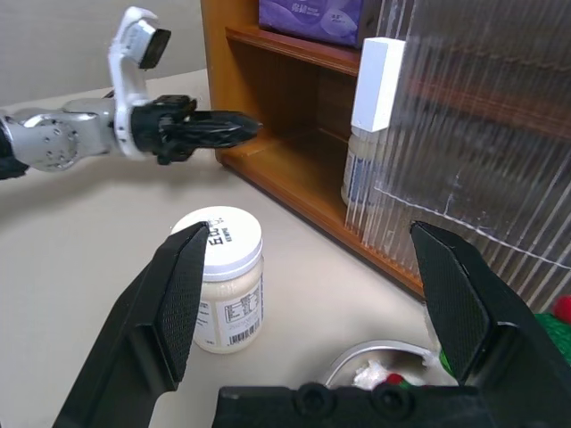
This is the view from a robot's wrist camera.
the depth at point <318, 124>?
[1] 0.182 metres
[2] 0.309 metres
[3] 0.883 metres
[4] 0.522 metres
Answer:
4
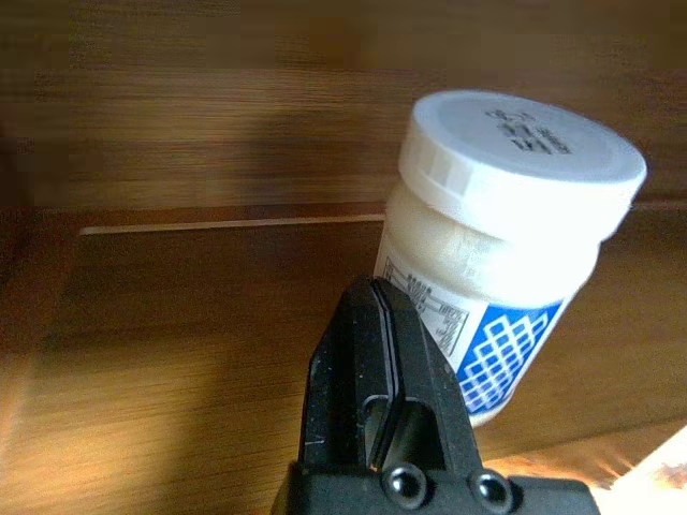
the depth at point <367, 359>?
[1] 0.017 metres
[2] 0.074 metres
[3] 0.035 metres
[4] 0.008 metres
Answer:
2
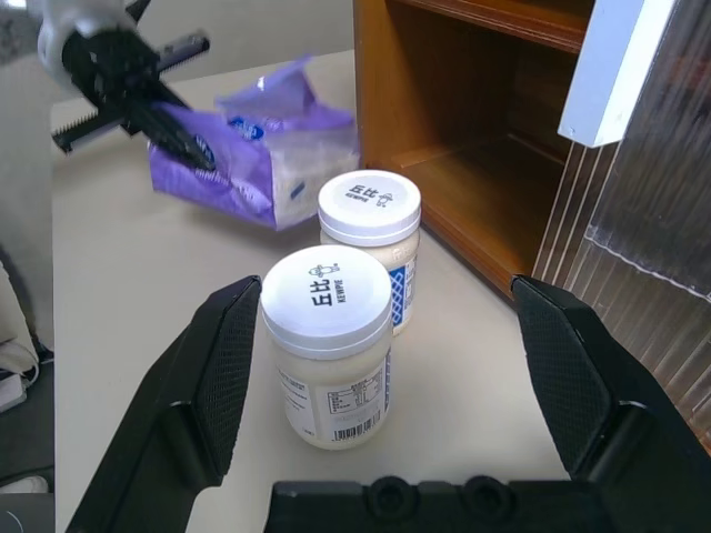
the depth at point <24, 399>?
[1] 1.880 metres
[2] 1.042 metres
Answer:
2
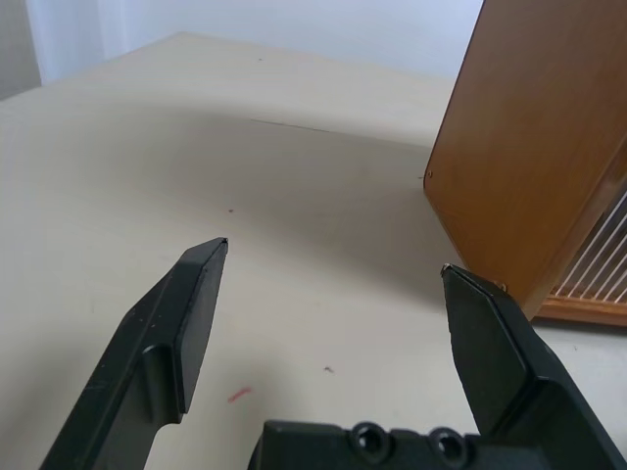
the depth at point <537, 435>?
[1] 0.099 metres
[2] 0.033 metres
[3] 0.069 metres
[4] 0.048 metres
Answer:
3
